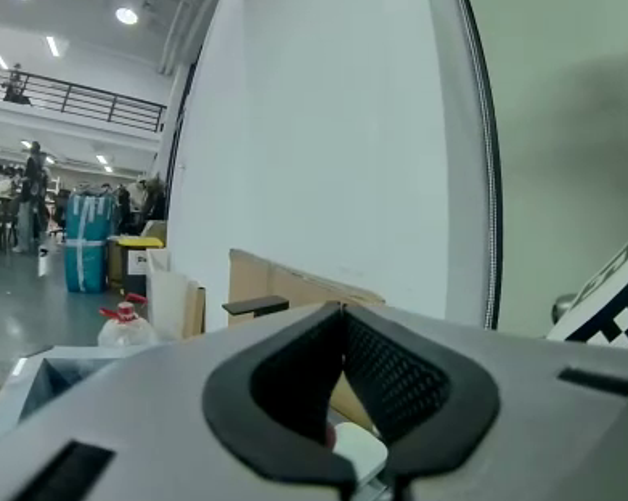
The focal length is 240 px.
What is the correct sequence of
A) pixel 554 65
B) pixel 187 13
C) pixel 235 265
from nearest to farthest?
pixel 554 65
pixel 235 265
pixel 187 13

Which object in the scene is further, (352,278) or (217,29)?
(217,29)

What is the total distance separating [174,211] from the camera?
6.433 feet

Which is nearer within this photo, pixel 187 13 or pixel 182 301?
pixel 182 301

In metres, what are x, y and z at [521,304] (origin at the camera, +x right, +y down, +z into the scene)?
(0.361, 0.118, 0.353)

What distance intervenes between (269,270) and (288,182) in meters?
0.219

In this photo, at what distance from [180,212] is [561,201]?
6.666ft

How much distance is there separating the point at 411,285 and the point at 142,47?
7.908 m

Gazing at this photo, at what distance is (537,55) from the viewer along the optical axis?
251mm

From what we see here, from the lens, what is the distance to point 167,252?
6.717 ft

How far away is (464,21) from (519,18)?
0.420ft

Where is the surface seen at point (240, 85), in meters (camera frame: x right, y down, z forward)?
(-0.353, -0.712, 0.900)

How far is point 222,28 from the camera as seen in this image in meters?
1.419

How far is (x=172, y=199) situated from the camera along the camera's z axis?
6.793 feet

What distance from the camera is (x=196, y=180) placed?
1384mm

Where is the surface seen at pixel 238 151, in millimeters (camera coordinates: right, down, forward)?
(-292, -359, 843)

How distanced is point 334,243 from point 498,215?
307mm

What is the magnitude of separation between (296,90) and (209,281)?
0.869 metres

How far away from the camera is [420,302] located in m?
0.297

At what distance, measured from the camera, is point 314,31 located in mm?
492

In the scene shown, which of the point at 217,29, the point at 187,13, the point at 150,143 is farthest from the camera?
the point at 150,143

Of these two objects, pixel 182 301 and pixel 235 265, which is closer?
pixel 235 265

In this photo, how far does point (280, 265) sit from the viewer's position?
22.69 inches
